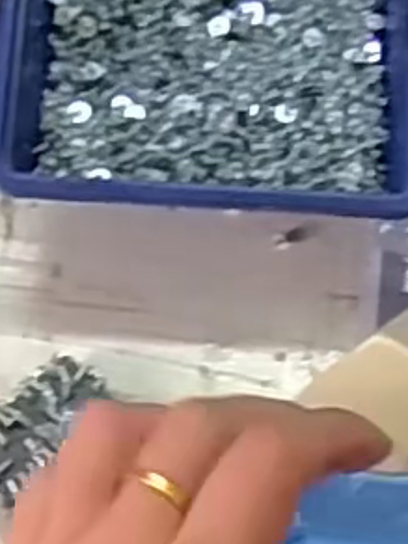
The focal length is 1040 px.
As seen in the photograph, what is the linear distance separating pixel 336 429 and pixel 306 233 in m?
0.16

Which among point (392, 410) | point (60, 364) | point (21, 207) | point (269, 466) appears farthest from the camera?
point (21, 207)

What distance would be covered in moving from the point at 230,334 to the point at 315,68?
97 mm

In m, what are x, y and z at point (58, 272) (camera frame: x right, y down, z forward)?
(-0.053, 0.001, 0.381)

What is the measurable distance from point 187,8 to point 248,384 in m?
0.14

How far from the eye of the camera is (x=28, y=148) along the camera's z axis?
0.35 metres

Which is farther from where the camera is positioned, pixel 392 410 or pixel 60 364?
pixel 60 364

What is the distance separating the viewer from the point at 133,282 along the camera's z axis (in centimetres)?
38.2

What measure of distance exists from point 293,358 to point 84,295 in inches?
3.12

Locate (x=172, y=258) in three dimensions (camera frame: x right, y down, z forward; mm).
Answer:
(-12, -5, 385)

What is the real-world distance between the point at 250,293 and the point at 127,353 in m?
0.05

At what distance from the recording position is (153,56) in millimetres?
377

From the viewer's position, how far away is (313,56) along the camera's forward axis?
1.230 feet

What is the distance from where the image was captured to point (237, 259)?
383mm

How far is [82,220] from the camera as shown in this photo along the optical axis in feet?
1.27

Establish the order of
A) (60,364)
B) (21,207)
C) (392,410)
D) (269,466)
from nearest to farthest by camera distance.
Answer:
(269,466) < (392,410) < (60,364) < (21,207)

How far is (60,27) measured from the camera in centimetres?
37.1

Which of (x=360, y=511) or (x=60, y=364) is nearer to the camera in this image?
(x=360, y=511)

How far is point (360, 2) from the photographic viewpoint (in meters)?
0.38

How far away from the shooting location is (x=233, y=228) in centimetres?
38.9

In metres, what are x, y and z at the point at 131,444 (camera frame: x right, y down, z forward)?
(-0.017, 0.040, 0.239)

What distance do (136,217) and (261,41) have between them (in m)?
0.08

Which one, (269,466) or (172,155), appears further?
(172,155)
